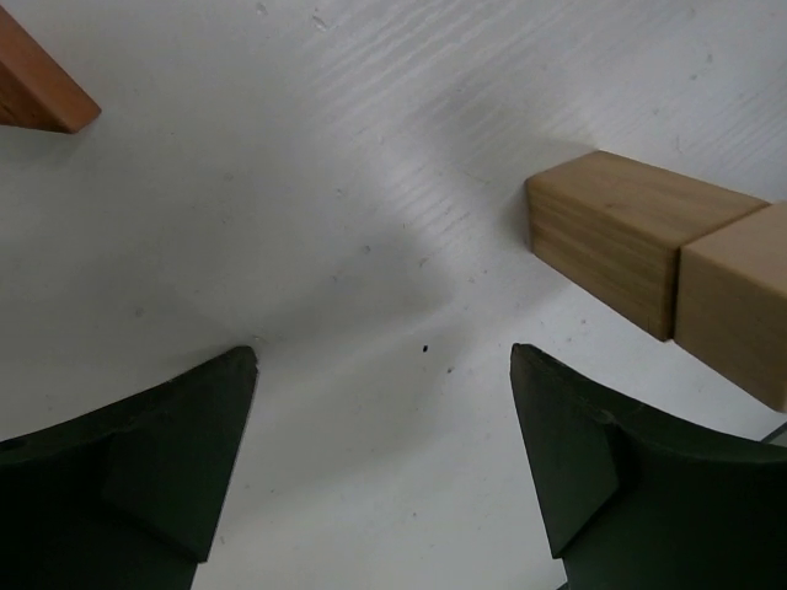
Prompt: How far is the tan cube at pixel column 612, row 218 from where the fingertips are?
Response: Distance is 7.7 centimetres.

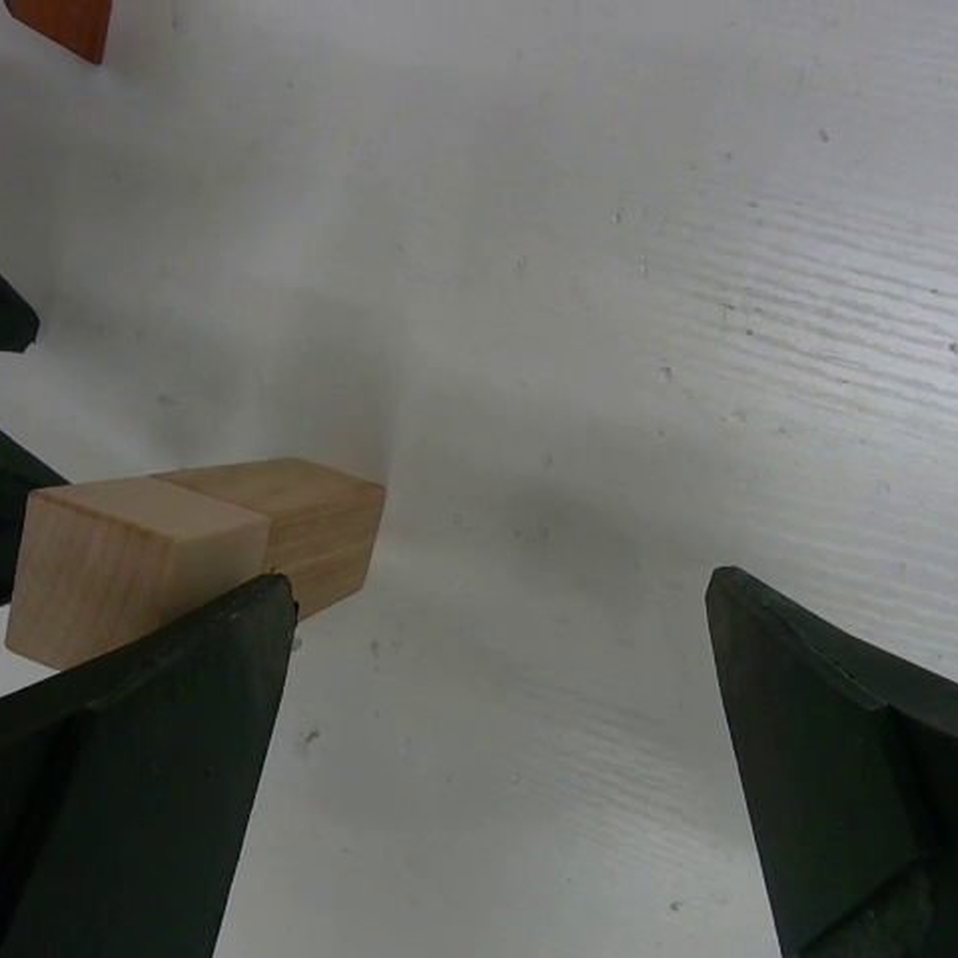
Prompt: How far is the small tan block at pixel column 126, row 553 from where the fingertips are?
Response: Distance is 6.4 centimetres.

